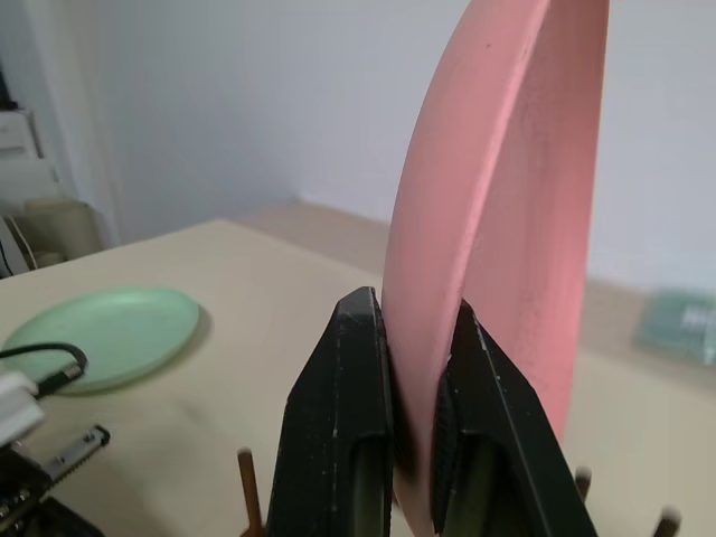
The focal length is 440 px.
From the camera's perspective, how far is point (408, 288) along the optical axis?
0.067 m

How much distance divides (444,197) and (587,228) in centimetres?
16.6

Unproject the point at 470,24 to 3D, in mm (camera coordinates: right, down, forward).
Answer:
(20, -41, 73)

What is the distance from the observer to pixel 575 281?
0.205 meters

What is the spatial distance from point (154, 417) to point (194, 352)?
0.315 feet

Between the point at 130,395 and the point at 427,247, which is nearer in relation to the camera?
the point at 427,247

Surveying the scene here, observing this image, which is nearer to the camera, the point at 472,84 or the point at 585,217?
the point at 472,84

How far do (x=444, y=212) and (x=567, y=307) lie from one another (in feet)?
0.553

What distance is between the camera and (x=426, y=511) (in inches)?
2.59

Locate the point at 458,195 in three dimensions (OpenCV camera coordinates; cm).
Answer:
(1.5, -1.0, 6.2)

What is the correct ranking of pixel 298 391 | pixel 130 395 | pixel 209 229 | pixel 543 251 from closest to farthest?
pixel 298 391
pixel 543 251
pixel 130 395
pixel 209 229

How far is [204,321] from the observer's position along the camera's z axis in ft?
1.718

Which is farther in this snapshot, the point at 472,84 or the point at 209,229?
the point at 209,229

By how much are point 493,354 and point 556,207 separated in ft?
0.485

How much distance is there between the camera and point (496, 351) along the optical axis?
6.7cm

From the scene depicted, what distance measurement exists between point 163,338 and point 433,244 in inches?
19.25

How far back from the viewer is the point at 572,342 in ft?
0.680

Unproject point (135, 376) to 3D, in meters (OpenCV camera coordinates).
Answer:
(-0.210, 0.105, 0.427)

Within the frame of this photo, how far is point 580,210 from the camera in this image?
197 mm

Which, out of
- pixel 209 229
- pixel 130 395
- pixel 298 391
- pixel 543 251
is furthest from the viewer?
pixel 209 229

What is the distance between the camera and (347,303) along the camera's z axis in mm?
77

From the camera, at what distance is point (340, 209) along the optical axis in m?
0.892

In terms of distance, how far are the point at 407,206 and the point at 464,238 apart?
13 millimetres
